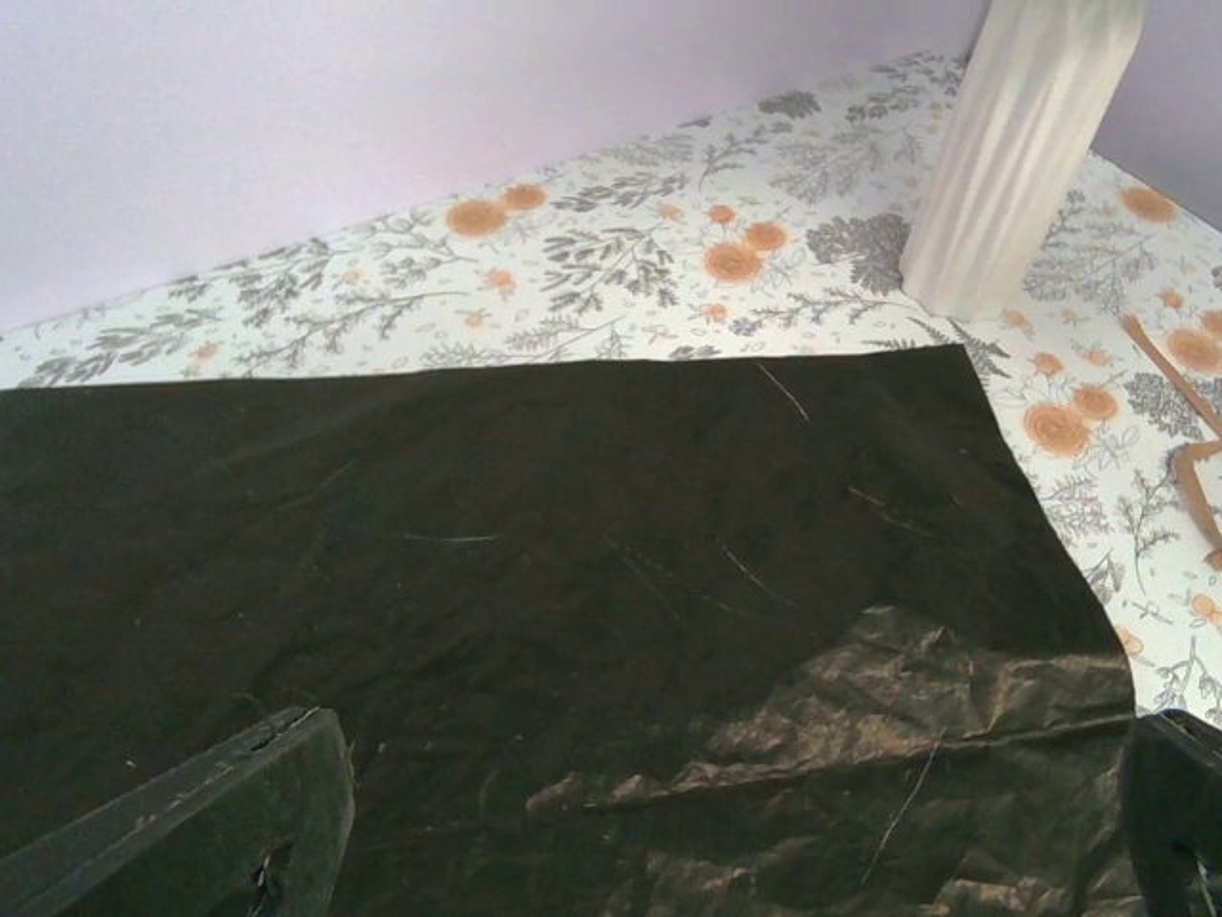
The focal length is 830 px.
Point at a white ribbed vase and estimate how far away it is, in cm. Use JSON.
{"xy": [1053, 52], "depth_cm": 41.4}
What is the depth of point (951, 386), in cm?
51.4
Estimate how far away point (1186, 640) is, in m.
0.42
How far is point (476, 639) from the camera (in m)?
0.38
